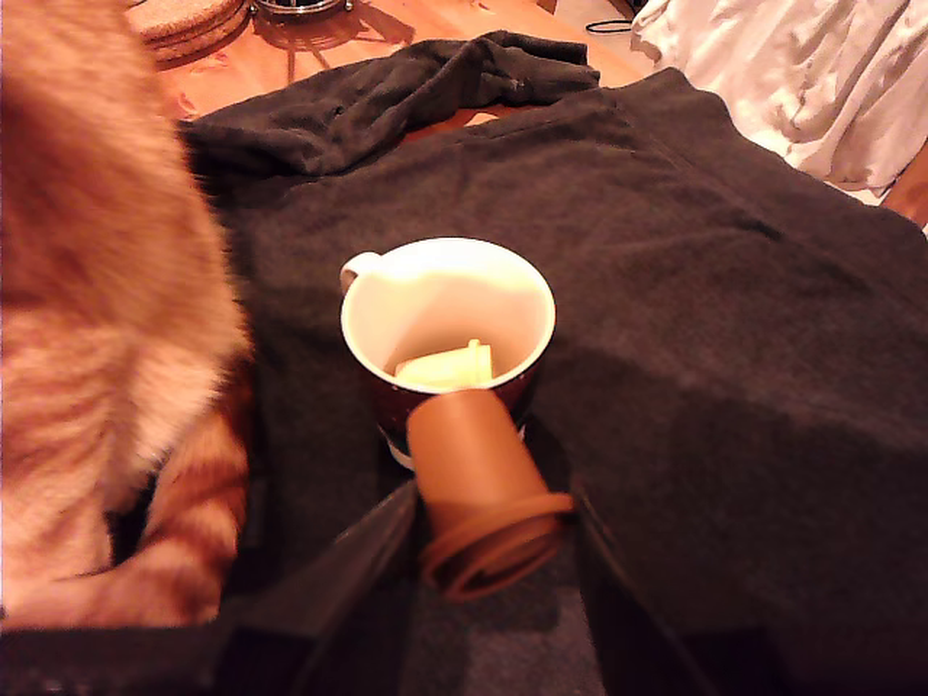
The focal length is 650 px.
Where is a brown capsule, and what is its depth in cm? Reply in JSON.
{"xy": [476, 471], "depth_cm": 11.9}
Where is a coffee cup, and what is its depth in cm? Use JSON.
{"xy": [448, 311], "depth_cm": 29.3}
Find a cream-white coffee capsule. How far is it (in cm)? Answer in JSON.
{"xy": [448, 366], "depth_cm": 27.1}
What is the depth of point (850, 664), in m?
0.053
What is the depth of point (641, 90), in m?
0.472
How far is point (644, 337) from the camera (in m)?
0.339
